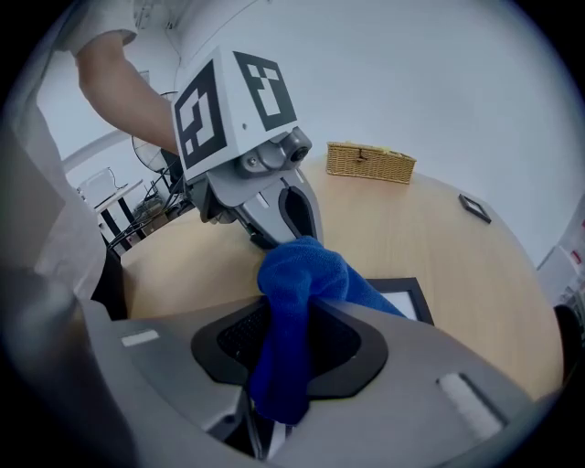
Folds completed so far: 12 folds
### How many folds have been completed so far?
12 folds

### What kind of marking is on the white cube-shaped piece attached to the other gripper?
It has black-and-white square marker patterns, like fiducial tags.

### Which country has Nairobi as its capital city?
Kenya

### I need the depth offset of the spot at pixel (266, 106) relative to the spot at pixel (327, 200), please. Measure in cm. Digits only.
-22.6

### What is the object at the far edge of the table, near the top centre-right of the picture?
A wicker basket

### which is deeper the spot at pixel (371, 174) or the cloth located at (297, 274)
spot at pixel (371, 174)

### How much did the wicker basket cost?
The photo can't show what the basket cost, so I can't tell.

